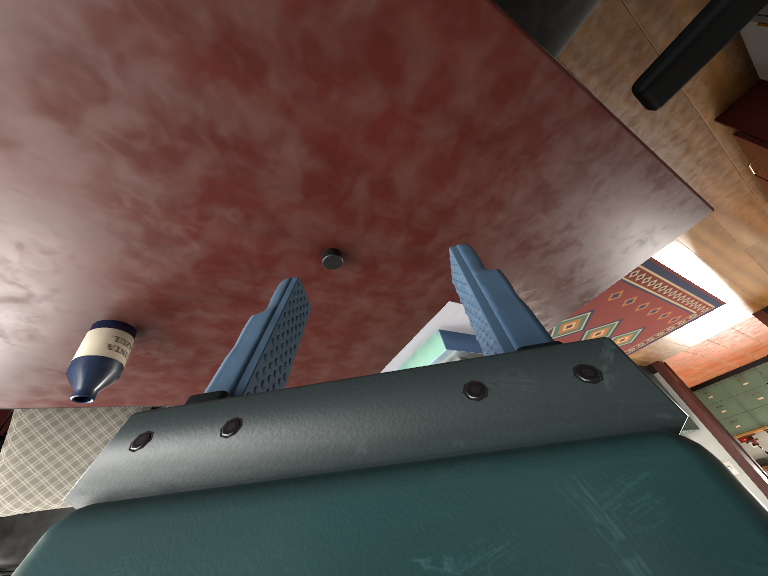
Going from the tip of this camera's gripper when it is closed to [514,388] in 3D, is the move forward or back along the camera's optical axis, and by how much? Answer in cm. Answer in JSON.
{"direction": "back", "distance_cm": 9.6}

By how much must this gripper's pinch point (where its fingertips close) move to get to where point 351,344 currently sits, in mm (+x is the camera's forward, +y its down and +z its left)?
(470, 123, 64)

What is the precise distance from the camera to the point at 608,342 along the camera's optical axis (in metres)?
0.061

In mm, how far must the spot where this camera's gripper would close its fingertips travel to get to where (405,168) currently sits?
248

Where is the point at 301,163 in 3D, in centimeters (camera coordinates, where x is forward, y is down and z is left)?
(32.8, -13.7, 9.1)

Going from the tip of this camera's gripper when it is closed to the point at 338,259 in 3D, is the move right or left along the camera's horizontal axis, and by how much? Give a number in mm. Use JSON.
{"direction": "left", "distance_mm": 60}

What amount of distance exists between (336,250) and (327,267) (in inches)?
1.10

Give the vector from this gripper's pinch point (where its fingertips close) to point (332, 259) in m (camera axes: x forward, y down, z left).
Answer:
(0.266, -0.035, 0.068)

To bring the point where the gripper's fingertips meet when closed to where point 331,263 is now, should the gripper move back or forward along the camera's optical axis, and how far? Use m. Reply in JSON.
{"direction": "forward", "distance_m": 0.271}

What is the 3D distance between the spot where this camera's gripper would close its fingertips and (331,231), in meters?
0.268

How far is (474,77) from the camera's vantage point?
299mm

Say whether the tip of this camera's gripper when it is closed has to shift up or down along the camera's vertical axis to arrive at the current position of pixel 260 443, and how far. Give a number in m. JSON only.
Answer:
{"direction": "down", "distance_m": 0.035}

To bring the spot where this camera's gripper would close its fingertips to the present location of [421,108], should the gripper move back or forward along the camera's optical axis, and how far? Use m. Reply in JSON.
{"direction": "forward", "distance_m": 0.158}

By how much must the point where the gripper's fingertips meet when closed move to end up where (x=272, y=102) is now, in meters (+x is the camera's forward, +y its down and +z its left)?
(0.128, -0.170, 0.101)

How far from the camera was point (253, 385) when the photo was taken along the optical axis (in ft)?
0.310

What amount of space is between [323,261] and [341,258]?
0.083ft

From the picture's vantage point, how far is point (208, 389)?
9.2cm

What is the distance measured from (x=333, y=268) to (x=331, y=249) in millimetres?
28

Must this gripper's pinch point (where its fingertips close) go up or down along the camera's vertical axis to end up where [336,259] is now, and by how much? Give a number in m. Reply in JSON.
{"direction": "up", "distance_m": 0.035}

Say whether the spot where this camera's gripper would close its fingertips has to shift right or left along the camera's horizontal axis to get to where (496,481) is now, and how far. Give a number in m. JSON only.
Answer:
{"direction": "right", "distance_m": 0.020}
